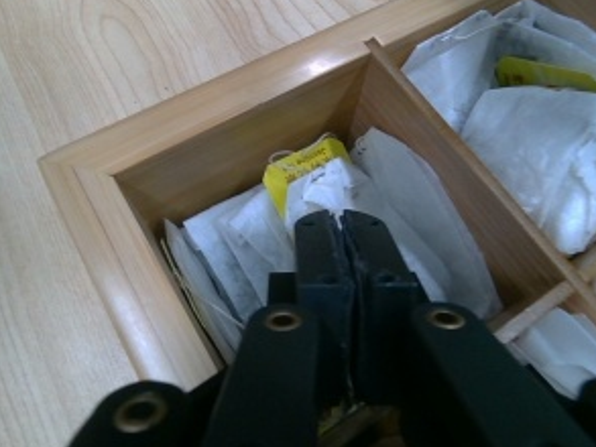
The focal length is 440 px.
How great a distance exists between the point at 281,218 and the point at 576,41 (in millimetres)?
93

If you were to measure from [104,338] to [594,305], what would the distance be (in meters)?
0.140

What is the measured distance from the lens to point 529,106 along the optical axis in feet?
0.378

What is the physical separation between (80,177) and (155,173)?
0.050 ft

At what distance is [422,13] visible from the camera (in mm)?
111

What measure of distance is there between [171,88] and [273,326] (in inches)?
5.95

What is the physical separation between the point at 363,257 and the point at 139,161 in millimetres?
50

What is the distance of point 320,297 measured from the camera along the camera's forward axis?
0.074 meters

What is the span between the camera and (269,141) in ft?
0.367

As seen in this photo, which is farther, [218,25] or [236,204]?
[218,25]

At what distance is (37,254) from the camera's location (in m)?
0.158

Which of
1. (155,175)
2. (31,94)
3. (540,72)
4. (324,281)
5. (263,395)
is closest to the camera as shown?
(263,395)

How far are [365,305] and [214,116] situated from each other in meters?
0.052

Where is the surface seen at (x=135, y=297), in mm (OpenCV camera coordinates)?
(-30, 14, 82)

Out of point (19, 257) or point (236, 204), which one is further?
point (19, 257)

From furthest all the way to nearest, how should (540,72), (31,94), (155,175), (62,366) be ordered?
(31,94)
(62,366)
(540,72)
(155,175)

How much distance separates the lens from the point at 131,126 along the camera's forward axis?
9.4cm

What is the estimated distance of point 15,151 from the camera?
0.568 ft

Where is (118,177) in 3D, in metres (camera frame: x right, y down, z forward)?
(-0.037, -0.010, 0.091)

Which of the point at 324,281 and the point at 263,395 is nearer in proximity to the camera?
the point at 263,395

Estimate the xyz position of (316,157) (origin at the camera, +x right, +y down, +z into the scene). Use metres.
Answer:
(0.005, -0.018, 0.117)

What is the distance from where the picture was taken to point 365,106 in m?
0.118

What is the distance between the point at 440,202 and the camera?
10.7cm
